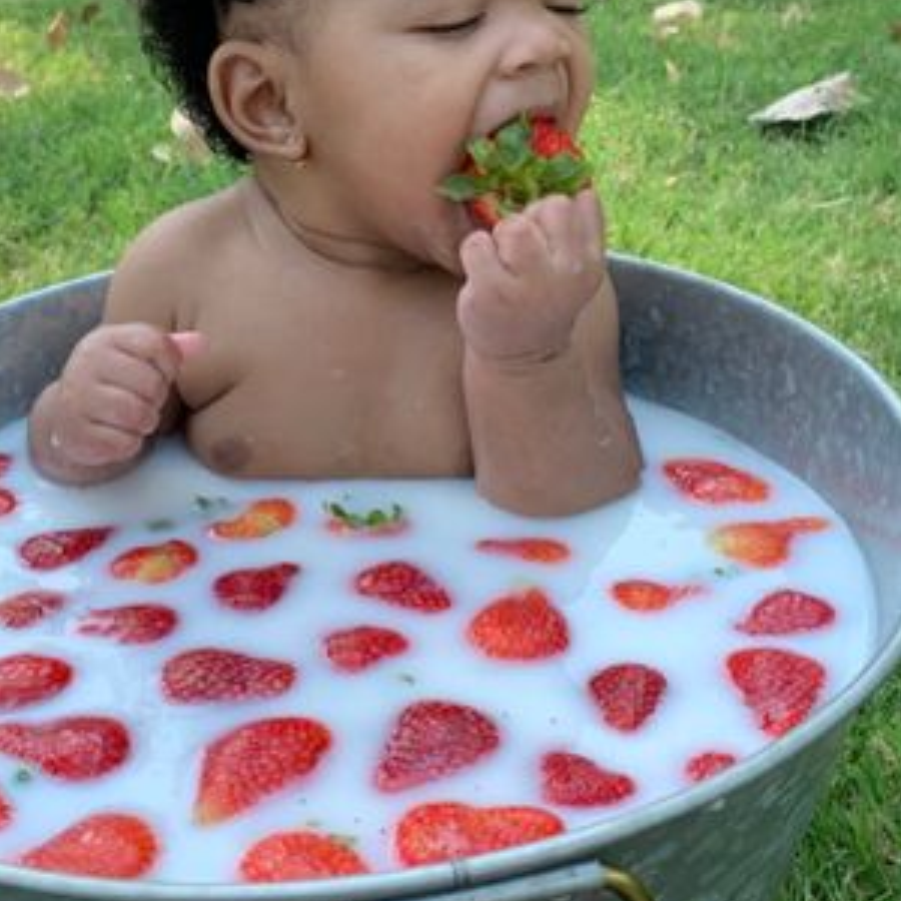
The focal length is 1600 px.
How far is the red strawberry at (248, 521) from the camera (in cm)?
63.9
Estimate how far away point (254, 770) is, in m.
0.483
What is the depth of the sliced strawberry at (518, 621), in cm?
54.8
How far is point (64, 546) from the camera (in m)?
0.638
